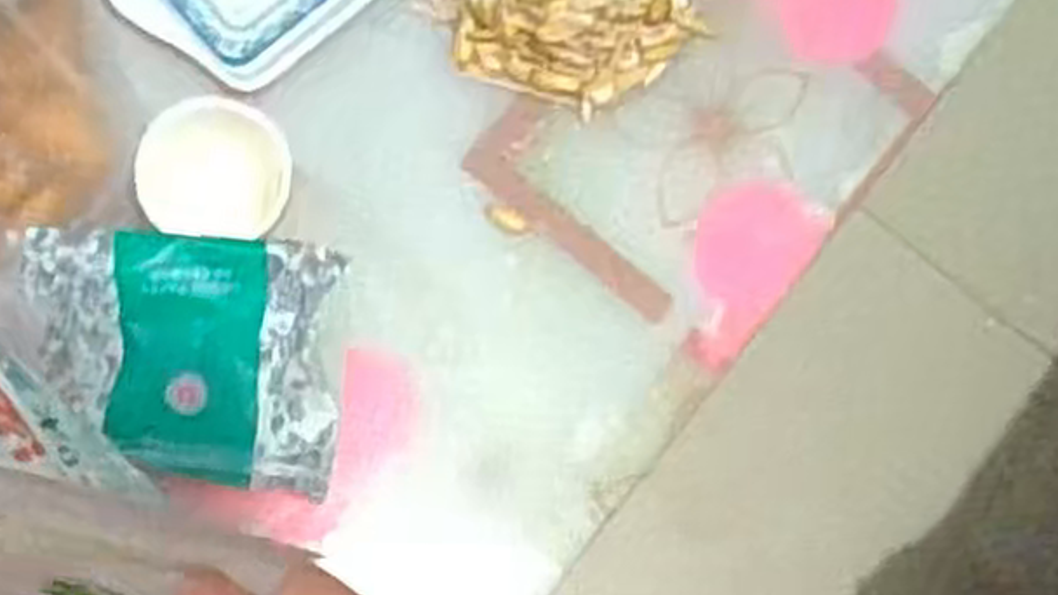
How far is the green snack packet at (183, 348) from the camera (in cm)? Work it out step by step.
Endpoints: (20, 274), (346, 274)
Real span ~ 13.3 cm
Span in pixels = 346 - 20 = 326 px
Focal length ~ 1350 px
Distance = focal length * real span / span in pixels = 1350 * 13.3 / 326 = 55.1 cm
